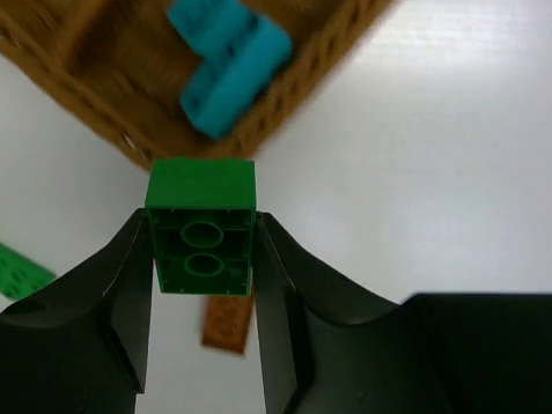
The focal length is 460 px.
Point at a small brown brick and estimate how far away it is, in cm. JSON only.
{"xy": [228, 313], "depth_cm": 29.9}
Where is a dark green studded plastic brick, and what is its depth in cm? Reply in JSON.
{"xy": [199, 204], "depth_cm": 12.9}
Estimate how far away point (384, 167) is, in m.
0.270
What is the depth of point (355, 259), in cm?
28.7
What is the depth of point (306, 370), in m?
0.070
